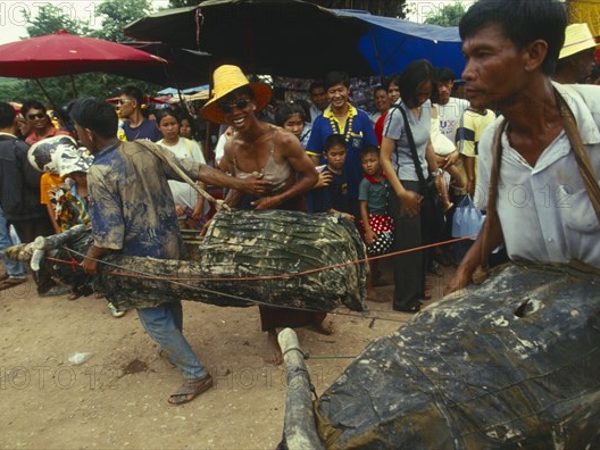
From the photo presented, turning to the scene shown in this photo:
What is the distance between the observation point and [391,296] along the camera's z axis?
438 centimetres

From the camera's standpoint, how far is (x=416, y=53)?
6.71 m

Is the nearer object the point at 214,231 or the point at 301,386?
the point at 301,386

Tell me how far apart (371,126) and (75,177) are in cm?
287

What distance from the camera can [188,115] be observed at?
6.65m

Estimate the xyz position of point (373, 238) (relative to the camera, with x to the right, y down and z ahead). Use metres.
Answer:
(0.71, 0.13, 4.12)

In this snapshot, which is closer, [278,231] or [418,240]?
[278,231]

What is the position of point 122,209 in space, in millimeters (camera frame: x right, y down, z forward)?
(-1156, -100, 2771)

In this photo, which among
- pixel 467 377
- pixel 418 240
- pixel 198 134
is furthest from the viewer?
pixel 198 134

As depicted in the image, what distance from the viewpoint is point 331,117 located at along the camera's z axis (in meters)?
4.31

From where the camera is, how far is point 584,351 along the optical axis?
1169 mm

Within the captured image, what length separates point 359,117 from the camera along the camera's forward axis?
4.30 m

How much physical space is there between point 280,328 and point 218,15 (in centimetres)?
370

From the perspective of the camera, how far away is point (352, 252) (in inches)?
104

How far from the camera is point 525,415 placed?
1.09 metres

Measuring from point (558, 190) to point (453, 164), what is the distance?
3.38 metres

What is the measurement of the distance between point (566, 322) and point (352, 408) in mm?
654

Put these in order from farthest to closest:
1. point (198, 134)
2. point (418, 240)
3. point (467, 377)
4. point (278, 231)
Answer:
point (198, 134)
point (418, 240)
point (278, 231)
point (467, 377)

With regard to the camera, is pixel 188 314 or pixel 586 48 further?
pixel 188 314

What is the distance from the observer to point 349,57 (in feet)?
22.9

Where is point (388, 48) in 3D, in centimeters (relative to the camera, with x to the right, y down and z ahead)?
(133, -266, 640)

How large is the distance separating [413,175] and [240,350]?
7.08ft

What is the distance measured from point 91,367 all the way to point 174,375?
768 millimetres
